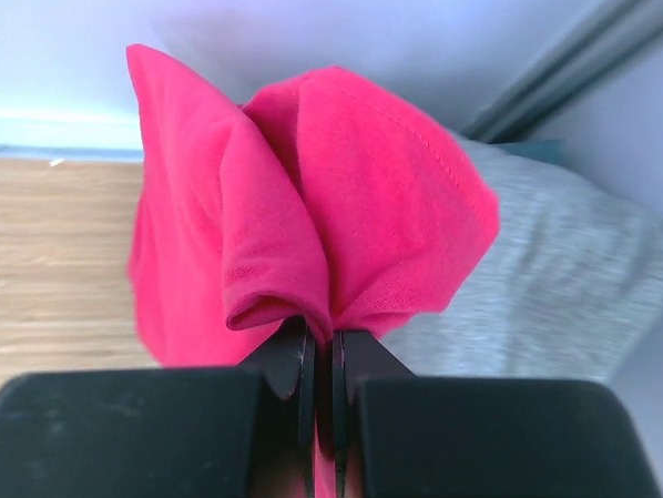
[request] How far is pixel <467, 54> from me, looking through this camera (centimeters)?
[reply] About 29.0 centimeters.
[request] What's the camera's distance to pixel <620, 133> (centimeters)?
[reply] About 26.5 centimeters.
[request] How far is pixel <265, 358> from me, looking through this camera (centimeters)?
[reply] About 8.9 centimeters.
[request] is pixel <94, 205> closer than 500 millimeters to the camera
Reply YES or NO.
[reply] YES.
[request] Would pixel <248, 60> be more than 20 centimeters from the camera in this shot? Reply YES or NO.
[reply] YES.
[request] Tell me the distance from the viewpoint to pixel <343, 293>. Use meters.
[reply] About 0.121 meters.
